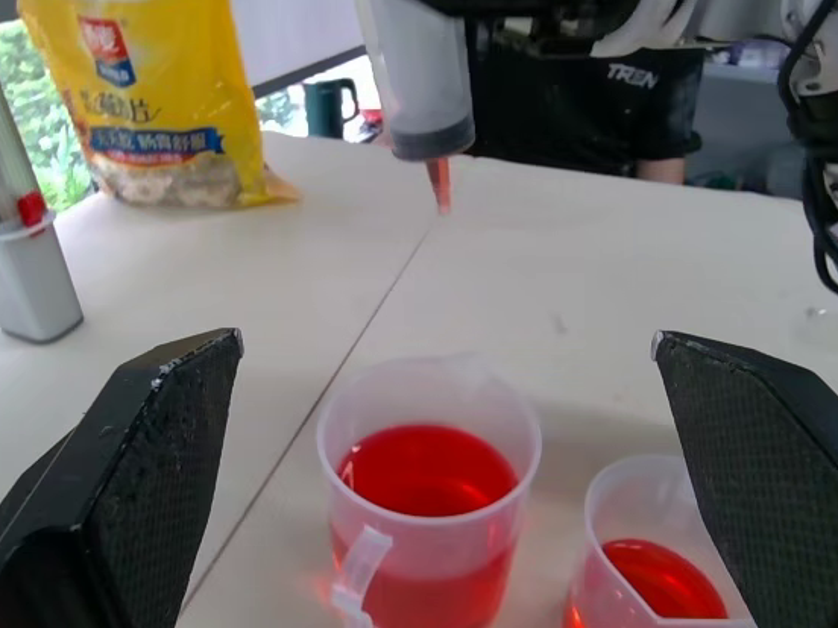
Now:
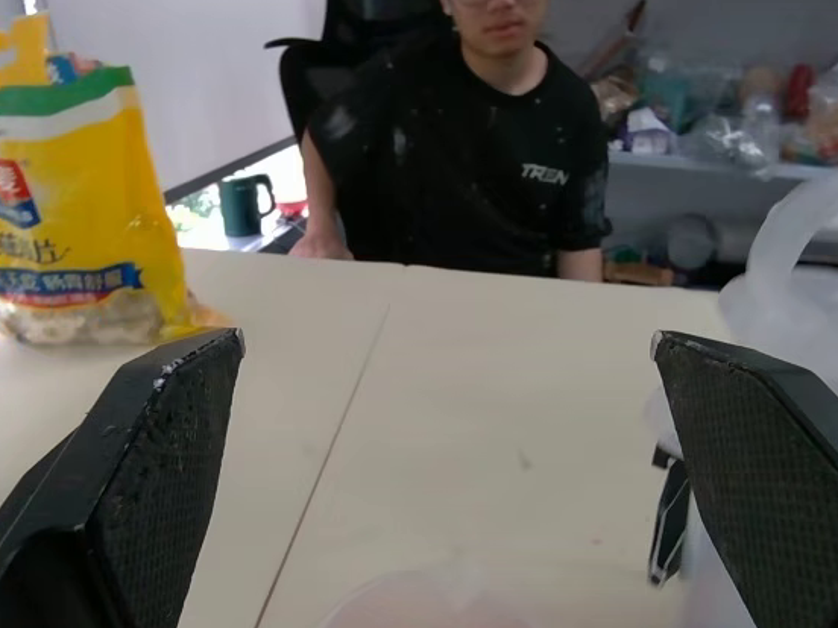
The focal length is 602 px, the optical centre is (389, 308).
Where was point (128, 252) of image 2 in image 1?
[211, 118]
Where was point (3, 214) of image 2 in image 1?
[105, 74]
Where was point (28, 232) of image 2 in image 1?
[125, 92]
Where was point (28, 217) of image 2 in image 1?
[125, 77]
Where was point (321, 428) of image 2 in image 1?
[376, 285]
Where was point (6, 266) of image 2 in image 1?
[107, 124]
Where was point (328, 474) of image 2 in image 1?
[378, 321]
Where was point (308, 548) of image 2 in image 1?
[354, 375]
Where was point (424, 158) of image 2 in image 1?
[506, 56]
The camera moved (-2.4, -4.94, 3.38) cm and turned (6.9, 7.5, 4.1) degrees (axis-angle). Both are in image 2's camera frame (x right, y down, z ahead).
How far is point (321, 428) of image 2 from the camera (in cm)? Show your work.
Match in image 1: (376, 285)
Lens distortion: small
Corrected for the turn = (376, 285) rotated by (-6.9, -7.5, -4.1) degrees = (297, 362)
Shift in y = 362 - 428 = -66 px
Pixels from centre = 362 - 308 = 54 px
Depth = (focal length * move down - pixels from centre * move ahead) / shift = (602 * (-4.94) - 54 * 3.38) / (-66) = (-2973.88 - 182.52) / (-66) = -3156.4 / (-66) = 47.8 cm
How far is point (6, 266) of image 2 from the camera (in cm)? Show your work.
Match in image 1: (107, 124)
Lens distortion: small
Corrected for the turn = (107, 124) rotated by (-6.9, -7.5, -4.1) degrees = (3, 214)
Shift in y = 214 - 266 = -52 px
Pixels from centre = 214 - 308 = -94 px
Depth = (focal length * move down - pixels from centre * move ahead) / shift = (602 * (-4.94) - (-94) * 3.38) / (-52) = (-2973.88 - (-317.72)) / (-52) = -2656.16 / (-52) = 51.1 cm
